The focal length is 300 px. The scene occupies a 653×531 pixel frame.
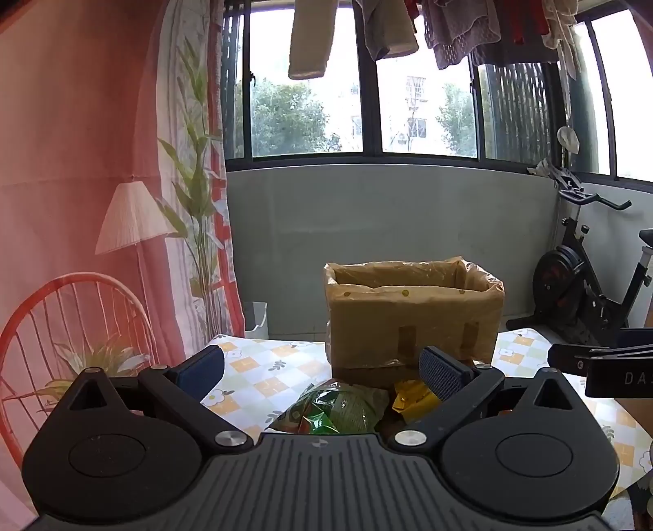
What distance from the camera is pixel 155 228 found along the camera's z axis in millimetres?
578

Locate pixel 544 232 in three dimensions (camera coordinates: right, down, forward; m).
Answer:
(1.551, -0.300, 1.682)

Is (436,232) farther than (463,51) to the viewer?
Yes

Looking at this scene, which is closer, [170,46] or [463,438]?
[463,438]

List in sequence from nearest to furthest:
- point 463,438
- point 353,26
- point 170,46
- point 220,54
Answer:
point 463,438
point 170,46
point 220,54
point 353,26

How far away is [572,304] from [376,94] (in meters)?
1.70

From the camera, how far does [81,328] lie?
0.36m

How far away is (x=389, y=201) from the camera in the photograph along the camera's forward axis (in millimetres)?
1631

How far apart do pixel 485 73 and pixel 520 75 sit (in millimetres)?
387

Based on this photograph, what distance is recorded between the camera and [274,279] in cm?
173.0

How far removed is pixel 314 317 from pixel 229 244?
0.93 meters

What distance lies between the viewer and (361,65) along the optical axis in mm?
1529

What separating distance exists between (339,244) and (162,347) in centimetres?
122.8

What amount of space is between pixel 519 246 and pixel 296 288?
1.49m

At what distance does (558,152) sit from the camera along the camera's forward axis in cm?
159.4

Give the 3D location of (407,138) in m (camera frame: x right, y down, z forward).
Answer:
(0.527, -0.838, 1.675)

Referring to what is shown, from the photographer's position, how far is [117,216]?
0.45 meters

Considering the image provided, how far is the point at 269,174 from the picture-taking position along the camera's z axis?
1572 millimetres

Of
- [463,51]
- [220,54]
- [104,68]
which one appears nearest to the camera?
[104,68]

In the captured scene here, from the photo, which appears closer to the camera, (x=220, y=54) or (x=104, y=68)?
(x=104, y=68)

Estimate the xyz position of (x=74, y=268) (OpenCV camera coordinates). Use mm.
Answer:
(-371, -11, 349)

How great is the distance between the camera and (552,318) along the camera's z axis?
149.8cm

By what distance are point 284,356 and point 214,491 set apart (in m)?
0.68
